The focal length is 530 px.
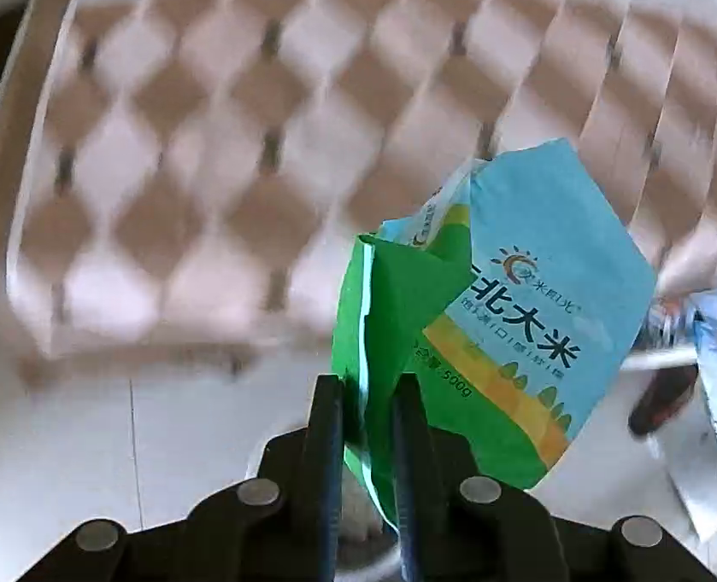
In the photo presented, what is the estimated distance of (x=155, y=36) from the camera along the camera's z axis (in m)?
0.266

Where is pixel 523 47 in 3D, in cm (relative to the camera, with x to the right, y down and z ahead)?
(10.4, -15.2, 29.0)

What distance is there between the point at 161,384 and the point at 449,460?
0.914 m

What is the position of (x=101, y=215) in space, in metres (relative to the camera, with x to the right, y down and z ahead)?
(-0.128, -0.036, 0.233)

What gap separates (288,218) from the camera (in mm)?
243

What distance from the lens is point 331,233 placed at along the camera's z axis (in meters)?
0.244

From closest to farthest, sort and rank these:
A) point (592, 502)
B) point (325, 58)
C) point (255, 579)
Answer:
point (255, 579)
point (325, 58)
point (592, 502)

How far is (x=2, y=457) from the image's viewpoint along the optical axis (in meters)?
0.832

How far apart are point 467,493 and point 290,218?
18.5cm

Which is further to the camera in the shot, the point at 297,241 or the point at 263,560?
the point at 297,241

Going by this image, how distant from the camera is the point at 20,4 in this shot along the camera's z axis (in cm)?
61.0

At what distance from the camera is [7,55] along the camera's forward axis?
58.5 cm

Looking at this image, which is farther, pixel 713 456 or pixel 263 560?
pixel 713 456

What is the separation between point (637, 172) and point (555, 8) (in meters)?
0.134

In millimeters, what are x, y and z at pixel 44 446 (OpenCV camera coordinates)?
(-609, 316, 852)

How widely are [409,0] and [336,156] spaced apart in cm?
12.9

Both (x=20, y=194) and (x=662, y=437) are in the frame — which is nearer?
(x=20, y=194)

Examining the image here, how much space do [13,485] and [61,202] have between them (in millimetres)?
911

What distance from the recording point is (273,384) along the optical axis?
0.929m

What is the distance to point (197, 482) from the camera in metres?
0.870

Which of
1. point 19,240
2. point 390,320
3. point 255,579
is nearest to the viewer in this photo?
point 255,579

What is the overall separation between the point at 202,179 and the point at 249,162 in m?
0.025

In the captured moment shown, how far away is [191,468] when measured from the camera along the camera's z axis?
2.872 ft
